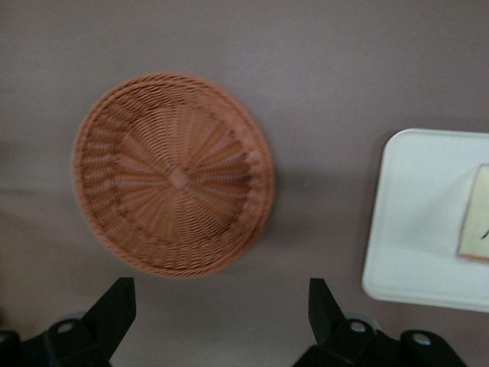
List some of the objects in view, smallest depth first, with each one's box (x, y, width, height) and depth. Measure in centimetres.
- white plastic tray: [363, 129, 126, 183], 42.7 cm
- round wicker basket: [73, 73, 201, 205], 45.7 cm

